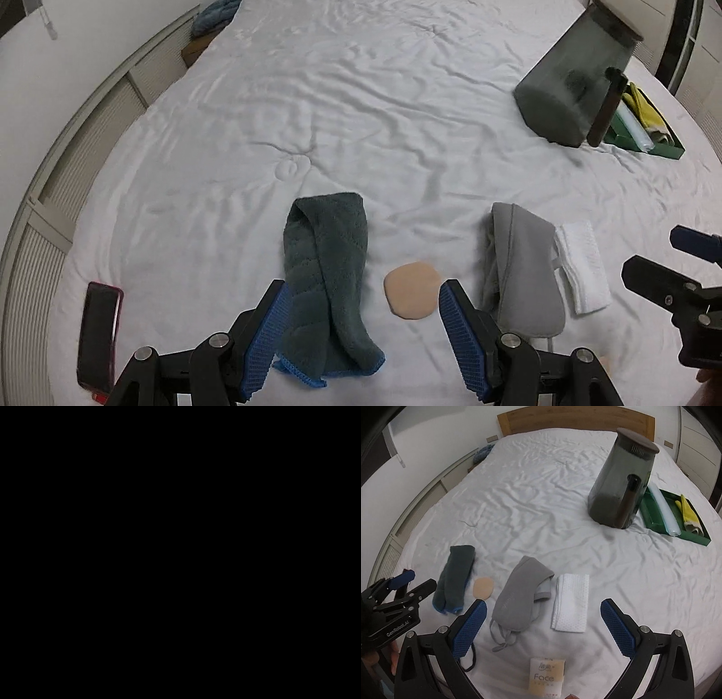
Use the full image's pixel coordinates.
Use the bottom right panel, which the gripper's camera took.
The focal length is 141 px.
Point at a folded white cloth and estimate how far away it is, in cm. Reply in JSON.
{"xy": [572, 602], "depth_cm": 21.5}
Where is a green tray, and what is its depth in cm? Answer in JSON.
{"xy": [652, 514], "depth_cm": 28.7}
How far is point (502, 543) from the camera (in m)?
0.300
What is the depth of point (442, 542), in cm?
34.1
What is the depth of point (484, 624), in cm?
21.2
